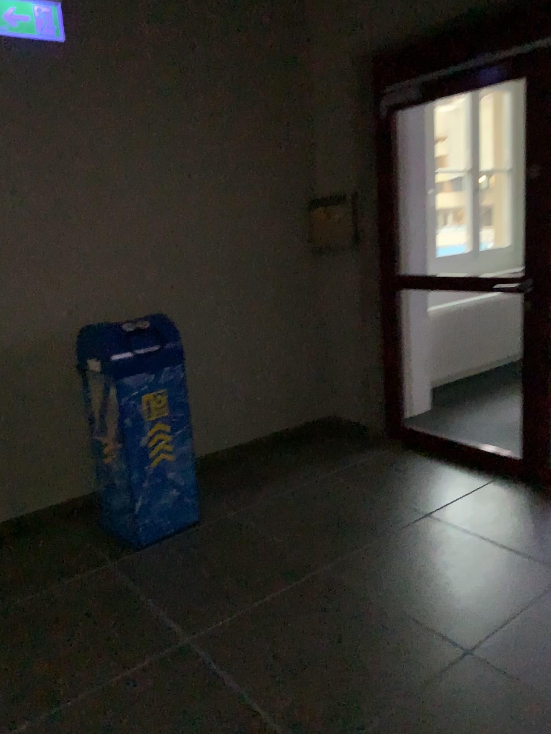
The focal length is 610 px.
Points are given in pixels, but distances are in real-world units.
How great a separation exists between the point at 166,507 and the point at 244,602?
714mm

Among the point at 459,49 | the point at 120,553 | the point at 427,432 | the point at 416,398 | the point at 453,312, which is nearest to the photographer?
the point at 120,553

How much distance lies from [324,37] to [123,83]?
4.40 feet

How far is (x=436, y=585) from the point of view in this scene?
243cm

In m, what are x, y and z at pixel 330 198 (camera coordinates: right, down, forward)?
(0.37, -1.07, 4.03)

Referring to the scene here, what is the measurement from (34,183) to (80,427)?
51.3 inches

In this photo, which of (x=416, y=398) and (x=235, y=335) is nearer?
(x=235, y=335)

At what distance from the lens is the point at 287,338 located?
4188 mm

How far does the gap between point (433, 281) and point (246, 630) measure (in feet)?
7.35

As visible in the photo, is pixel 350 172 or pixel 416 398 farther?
pixel 416 398

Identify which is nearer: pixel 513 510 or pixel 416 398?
pixel 513 510

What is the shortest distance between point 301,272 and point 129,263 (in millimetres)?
1268

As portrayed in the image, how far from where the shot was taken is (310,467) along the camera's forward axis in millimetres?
3721

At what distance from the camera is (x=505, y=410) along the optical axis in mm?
4746

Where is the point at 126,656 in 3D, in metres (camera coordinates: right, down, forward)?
(-0.53, 1.06, 2.17)

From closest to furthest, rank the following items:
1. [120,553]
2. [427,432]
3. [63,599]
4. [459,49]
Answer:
1. [63,599]
2. [120,553]
3. [459,49]
4. [427,432]

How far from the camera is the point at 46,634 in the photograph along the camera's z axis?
2.33 meters

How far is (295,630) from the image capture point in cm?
223

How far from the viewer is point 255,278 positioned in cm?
397

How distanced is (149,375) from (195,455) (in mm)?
1191

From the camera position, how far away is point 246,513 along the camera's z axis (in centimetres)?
319

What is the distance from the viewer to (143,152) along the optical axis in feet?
11.1

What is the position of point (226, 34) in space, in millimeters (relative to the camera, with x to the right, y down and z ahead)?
(-283, -1934, 3629)
